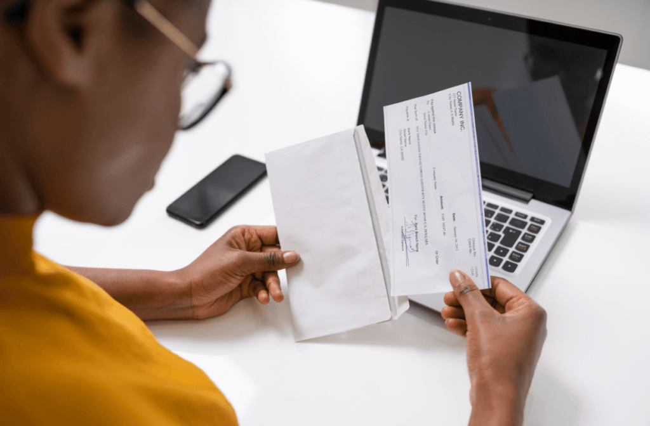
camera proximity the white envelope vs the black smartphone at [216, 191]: white envelope
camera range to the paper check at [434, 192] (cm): 68
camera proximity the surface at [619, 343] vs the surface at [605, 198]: surface at [619, 343]
